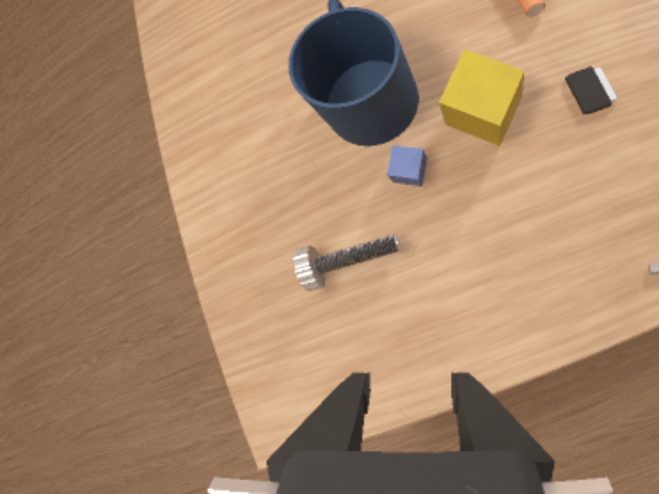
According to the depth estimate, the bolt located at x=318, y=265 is 43.5 centimetres from the camera.
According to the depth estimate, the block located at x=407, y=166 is 42.1 centimetres from the camera.
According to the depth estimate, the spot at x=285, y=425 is 45.6 centimetres from the camera.
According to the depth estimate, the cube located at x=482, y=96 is 38.2 centimetres from the camera.
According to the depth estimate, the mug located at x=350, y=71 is 47.3 centimetres from the camera.
